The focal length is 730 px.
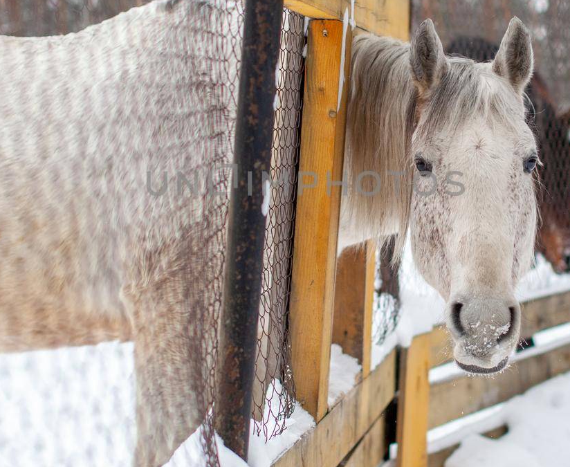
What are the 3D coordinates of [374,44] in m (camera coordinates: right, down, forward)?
(0.27, -0.57, 2.17)

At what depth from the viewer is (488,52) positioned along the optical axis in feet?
13.1

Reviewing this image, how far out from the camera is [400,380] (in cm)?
277

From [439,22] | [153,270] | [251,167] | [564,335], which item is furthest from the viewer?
[439,22]

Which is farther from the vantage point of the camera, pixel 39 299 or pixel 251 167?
pixel 39 299

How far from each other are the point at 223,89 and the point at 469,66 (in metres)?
0.76

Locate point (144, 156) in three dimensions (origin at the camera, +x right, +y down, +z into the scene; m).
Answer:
(-0.41, -0.23, 2.16)

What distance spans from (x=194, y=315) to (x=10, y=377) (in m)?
2.10

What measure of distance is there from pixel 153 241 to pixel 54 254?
0.31 meters

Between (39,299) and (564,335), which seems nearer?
(39,299)

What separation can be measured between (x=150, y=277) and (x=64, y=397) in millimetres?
1728

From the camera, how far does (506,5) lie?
651 cm

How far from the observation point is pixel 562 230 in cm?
405

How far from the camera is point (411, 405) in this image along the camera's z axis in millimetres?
2748

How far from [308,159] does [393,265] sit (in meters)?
0.86

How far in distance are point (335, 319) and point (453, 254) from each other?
27.8 inches

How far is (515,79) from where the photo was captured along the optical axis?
2.07 m

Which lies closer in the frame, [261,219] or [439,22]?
[261,219]

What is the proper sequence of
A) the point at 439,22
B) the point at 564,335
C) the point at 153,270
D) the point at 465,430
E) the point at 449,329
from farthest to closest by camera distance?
the point at 439,22 → the point at 564,335 → the point at 465,430 → the point at 153,270 → the point at 449,329

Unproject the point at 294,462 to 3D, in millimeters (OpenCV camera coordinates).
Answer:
(22, 523, 1728)

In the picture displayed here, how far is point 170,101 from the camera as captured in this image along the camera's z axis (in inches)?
83.4

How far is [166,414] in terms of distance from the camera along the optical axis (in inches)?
78.3

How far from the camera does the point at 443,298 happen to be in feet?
6.61
